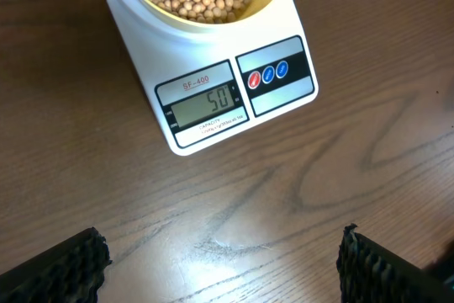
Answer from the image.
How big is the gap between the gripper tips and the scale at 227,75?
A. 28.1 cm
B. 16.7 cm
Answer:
B. 16.7 cm
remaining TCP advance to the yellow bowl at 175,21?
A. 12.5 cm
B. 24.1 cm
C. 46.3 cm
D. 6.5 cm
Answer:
A. 12.5 cm
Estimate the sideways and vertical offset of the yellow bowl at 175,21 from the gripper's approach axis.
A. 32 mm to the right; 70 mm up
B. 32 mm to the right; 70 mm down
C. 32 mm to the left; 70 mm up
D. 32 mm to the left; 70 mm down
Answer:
C. 32 mm to the left; 70 mm up
